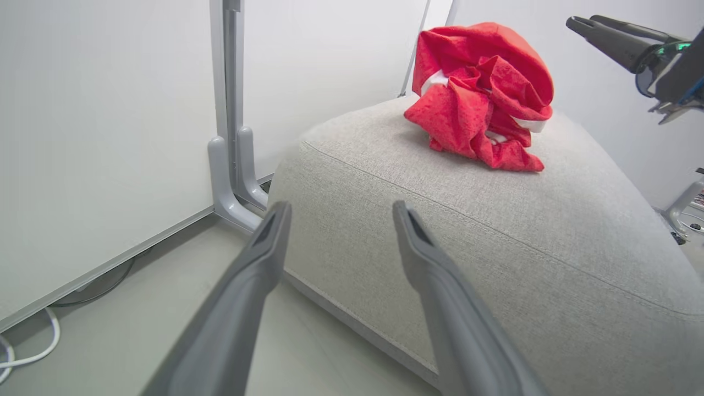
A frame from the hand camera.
1. 70 mm of clearance, enough for the garment at x=482, y=81?
No.
